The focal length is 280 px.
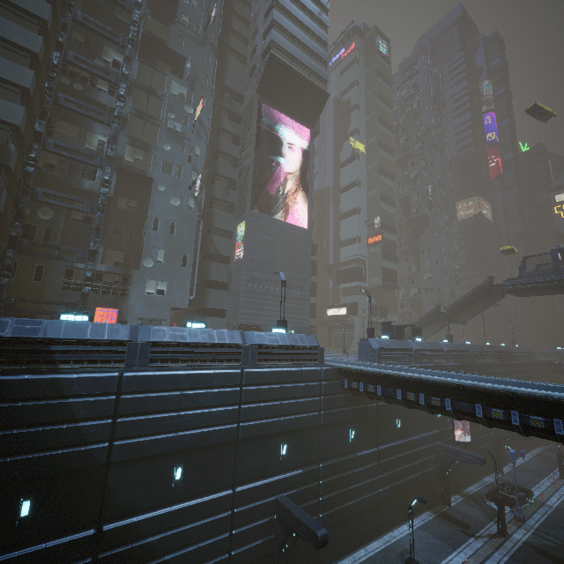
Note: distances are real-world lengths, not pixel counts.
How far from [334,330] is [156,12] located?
53.1m

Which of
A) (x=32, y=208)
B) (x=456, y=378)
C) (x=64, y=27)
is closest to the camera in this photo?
(x=456, y=378)

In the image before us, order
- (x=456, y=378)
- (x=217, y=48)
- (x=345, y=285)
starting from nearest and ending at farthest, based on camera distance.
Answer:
(x=456, y=378)
(x=217, y=48)
(x=345, y=285)

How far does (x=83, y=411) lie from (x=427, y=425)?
88.5ft

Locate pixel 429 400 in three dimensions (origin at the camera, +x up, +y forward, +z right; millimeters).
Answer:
(-6219, 14797, 7745)

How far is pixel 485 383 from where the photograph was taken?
13.0 metres

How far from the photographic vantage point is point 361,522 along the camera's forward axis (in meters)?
19.7

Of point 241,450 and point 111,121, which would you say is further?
point 111,121

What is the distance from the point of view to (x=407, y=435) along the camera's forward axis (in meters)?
23.9

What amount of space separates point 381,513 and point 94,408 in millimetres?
21263

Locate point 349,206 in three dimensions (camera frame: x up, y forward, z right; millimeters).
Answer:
(15347, 57438, 13731)

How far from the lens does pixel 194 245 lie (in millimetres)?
28266

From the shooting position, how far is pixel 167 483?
13.1 metres

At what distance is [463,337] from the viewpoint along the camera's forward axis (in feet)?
205

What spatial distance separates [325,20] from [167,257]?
39405 mm

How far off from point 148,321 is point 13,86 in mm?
19175

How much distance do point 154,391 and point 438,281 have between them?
204 ft

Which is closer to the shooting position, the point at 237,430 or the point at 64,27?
the point at 237,430

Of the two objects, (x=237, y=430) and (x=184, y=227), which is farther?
(x=184, y=227)

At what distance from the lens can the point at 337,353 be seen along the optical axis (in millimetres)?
36156

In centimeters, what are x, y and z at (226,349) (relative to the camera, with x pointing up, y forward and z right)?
(-382, 1598, -312)

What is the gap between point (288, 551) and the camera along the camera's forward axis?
588 inches

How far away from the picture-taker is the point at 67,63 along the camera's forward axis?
2264 cm
